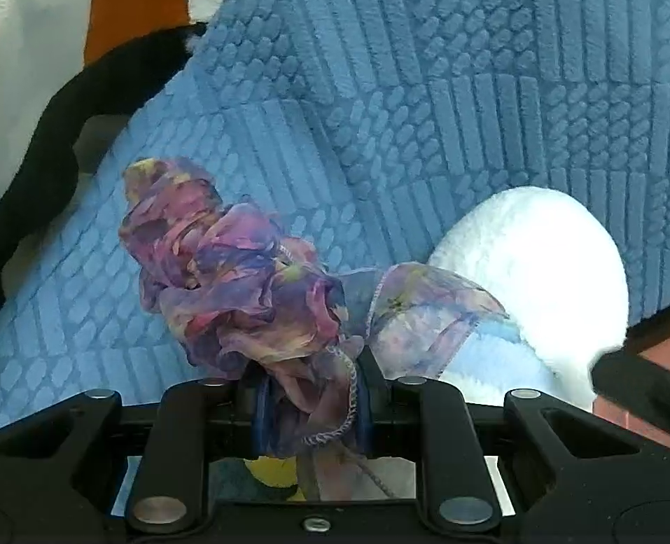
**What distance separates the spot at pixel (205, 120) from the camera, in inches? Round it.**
~10 in

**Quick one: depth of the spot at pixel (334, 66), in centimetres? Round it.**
~23 cm

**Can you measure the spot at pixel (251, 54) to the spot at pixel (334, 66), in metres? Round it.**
~0.04 m

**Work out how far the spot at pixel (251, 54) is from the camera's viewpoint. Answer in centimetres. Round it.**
~23 cm

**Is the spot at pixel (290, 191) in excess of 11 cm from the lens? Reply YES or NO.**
YES

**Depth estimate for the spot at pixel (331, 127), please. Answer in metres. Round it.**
~0.25 m

